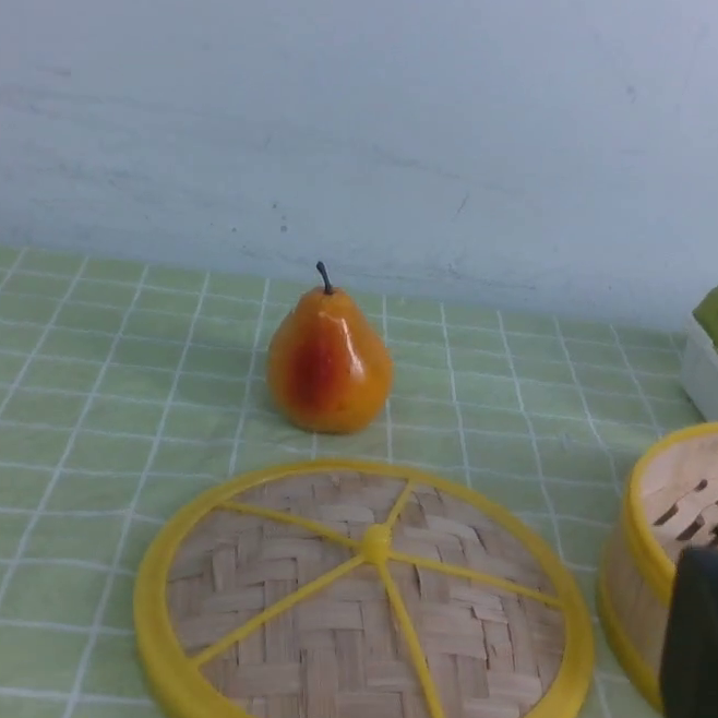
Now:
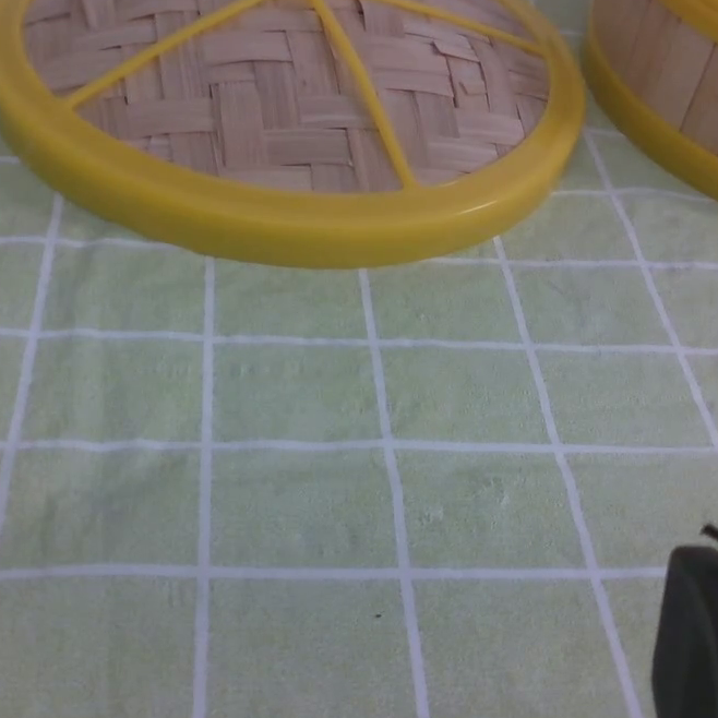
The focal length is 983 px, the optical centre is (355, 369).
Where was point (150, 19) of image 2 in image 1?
[261, 586]
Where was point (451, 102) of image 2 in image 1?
[484, 664]
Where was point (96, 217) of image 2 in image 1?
out of view
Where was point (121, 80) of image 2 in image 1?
[236, 643]
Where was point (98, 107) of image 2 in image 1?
[217, 667]
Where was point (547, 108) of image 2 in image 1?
[562, 663]
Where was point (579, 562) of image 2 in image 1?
out of view
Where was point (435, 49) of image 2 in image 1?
[474, 614]
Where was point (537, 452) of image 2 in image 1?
out of view
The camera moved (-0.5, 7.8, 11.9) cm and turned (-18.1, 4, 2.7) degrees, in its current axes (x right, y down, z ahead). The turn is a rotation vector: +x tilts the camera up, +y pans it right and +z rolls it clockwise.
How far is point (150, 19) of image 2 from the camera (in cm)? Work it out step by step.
Match in image 1: (261, 586)
Lens distortion: small
With the camera's turn undone = (261, 586) rotated by (18.1, -4, -2.7) degrees = (196, 278)
Disparity in y = 278 - 19 = 259 px
Pixels from centre = 278 - 369 = -91 px
Depth = (focal length * move down - pixels from centre * move ahead) / disparity = (983 * 7.8 - (-91) * 11.9) / 259 = (7667.4 - (-1082.9)) / 259 = 8750.3 / 259 = 33.8 cm
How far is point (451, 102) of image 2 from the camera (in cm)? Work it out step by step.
Match in image 1: (484, 664)
Lens distortion: small
With the camera's turn undone = (484, 664) rotated by (18.1, -4, -2.7) degrees = (416, 340)
Disparity in y = 340 - 102 = 238 px
Pixels from centre = 340 - 369 = -29 px
Depth = (focal length * move down - pixels from centre * move ahead) / disparity = (983 * 7.8 - (-29) * 11.9) / 238 = (7667.4 - (-345.1)) / 238 = 8012.5 / 238 = 33.7 cm
